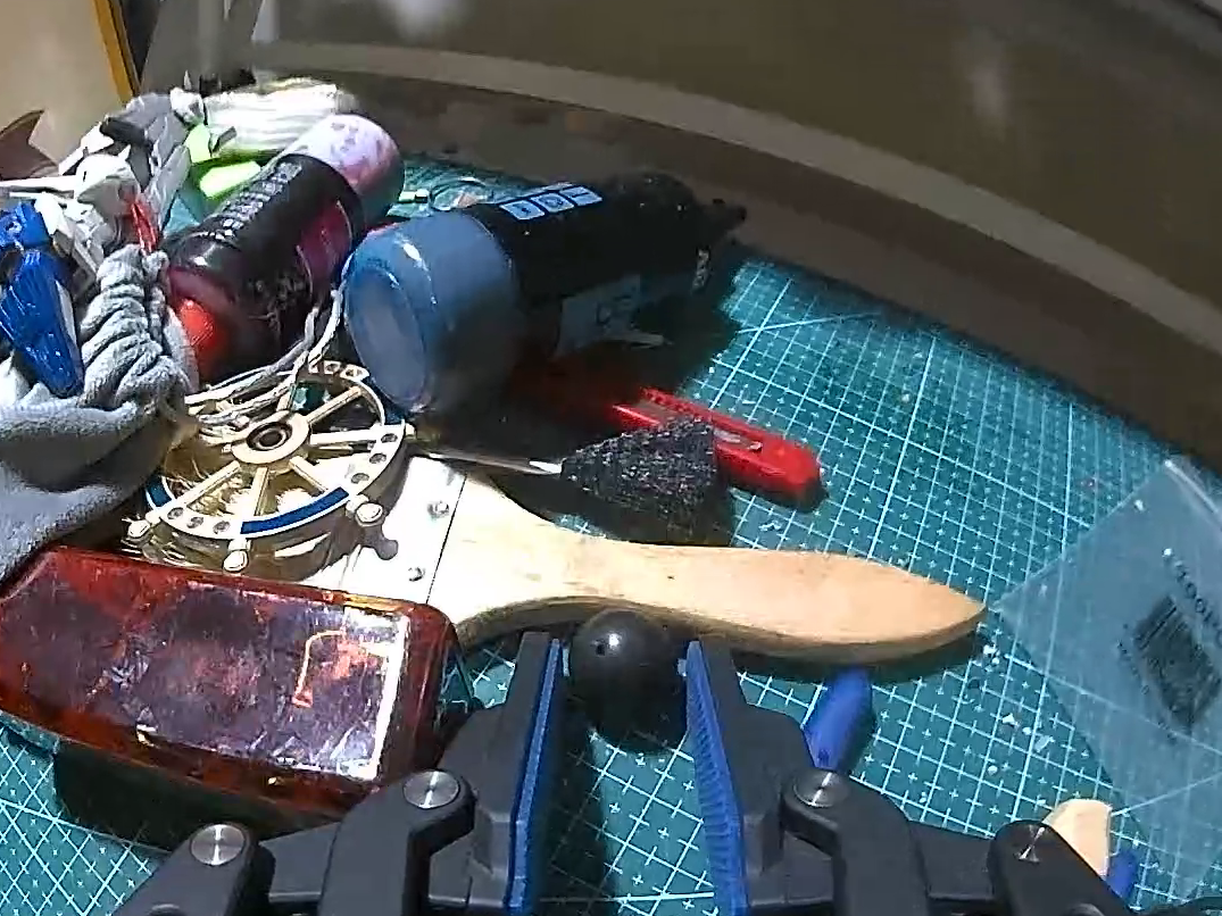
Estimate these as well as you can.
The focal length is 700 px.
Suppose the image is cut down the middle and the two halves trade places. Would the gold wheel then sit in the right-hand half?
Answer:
Yes.
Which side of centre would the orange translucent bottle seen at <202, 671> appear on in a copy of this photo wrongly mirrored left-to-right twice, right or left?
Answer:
Left.
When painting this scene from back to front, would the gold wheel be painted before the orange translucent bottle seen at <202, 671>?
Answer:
Yes.
